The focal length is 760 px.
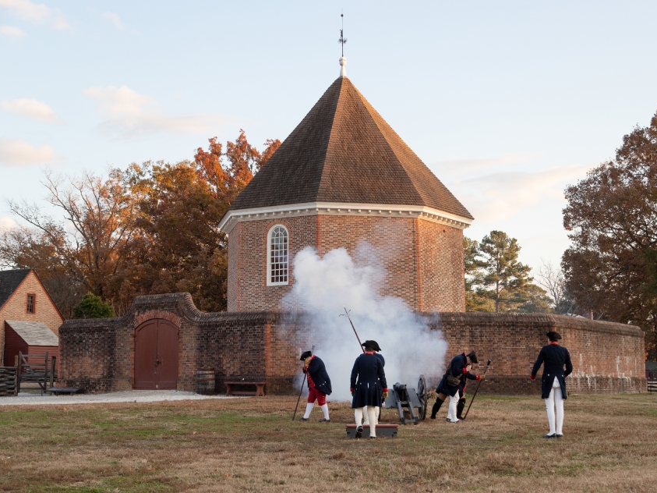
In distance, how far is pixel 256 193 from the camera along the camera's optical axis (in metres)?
30.2

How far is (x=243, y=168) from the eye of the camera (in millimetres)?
52746

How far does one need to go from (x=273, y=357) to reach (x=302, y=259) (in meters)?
5.01

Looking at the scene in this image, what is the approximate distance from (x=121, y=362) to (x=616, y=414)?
16393mm

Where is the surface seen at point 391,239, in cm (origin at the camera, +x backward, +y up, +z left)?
(-2841, 25, -235)

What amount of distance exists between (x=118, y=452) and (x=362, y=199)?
18.9 metres

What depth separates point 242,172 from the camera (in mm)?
51965

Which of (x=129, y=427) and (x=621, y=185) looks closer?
(x=129, y=427)

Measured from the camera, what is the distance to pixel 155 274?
150 ft

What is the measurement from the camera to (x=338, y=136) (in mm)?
31436

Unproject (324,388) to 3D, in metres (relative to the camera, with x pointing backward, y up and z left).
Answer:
(-15.38, -2.85, 0.08)

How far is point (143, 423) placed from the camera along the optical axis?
569 inches

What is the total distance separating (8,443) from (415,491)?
6.86 m

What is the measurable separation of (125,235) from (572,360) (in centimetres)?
3847

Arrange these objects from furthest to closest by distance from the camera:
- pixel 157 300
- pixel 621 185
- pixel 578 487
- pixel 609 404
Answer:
pixel 621 185 → pixel 157 300 → pixel 609 404 → pixel 578 487

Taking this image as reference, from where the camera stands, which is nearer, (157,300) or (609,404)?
(609,404)

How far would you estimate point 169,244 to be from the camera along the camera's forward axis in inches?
1787

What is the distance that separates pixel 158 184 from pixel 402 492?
47.9m

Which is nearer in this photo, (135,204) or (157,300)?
(157,300)

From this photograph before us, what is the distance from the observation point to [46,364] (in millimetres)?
28783

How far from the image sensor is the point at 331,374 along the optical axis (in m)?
21.8

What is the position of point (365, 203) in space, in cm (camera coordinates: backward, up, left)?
(-2813, 160, -135)

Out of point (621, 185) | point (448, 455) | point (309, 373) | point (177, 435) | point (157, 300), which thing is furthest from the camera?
point (621, 185)
